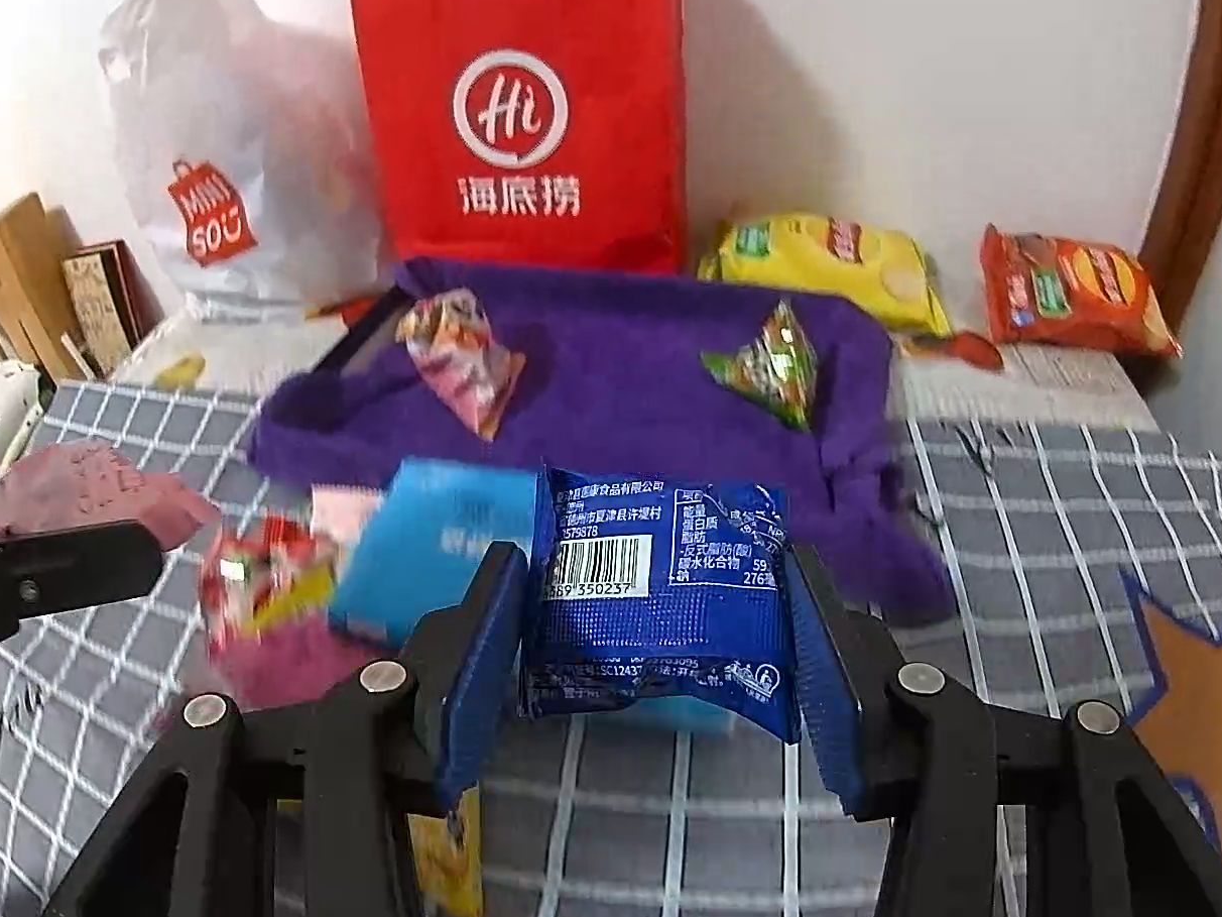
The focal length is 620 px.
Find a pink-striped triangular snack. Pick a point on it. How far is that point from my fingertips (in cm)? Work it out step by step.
Where the fingertips would meet: at (659, 571), depth ≈ 12.9 cm
Pink-striped triangular snack: at (459, 369), depth ≈ 34.7 cm
Ahead = object depth - fingertip depth = 34.7 - 12.9 = 21.8 cm
Right of the fingertips ≈ -11.4 cm
Down from the fingertips ≈ -5.4 cm
Total distance = √(ahead² + right² + down²) = √(21.8² + (-11.4)² + (-5.4)²) = 25.2 cm
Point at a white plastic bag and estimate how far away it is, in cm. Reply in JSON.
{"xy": [227, 147], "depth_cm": 35.8}
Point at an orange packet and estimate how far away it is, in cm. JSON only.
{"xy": [1074, 289], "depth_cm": 42.6}
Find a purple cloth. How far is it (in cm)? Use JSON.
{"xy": [640, 369], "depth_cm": 39.8}
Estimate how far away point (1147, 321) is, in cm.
40.8
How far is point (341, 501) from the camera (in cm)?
29.2
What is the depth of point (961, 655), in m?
0.235
